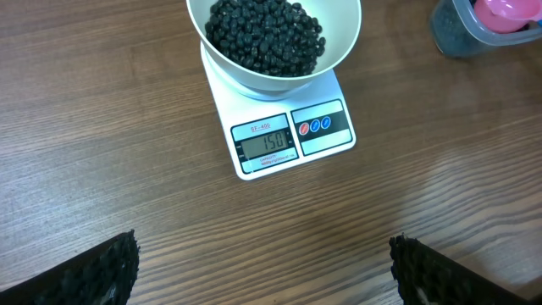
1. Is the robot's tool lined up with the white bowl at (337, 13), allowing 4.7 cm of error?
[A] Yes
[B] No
[B]
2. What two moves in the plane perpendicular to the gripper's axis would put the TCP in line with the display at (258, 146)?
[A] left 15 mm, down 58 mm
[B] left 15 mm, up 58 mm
[A]
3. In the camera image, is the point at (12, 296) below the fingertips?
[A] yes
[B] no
[A]
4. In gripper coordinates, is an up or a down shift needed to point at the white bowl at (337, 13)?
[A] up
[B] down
[A]
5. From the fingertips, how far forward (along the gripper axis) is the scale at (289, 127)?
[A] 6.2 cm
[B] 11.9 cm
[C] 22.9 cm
[C]
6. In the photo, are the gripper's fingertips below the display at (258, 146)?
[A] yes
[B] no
[A]
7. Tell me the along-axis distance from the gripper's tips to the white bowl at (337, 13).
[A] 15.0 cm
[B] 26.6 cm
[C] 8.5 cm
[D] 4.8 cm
[B]
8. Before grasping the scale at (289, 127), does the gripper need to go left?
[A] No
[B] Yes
[A]
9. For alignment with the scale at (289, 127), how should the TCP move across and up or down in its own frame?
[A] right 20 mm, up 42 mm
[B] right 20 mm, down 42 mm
[B]
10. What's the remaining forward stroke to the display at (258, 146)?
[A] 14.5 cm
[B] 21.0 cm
[B]
